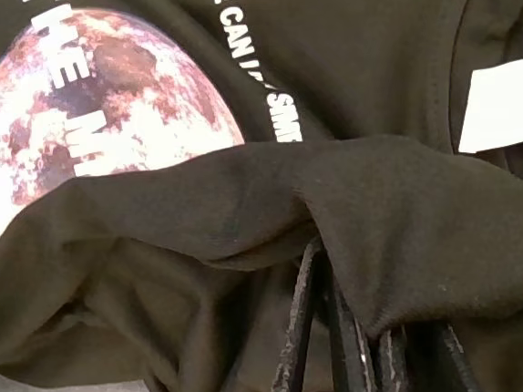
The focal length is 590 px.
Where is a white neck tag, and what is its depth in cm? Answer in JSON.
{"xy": [502, 104], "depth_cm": 17.4}
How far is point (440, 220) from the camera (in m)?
0.119
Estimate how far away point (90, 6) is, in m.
0.217
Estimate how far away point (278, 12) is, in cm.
19.5
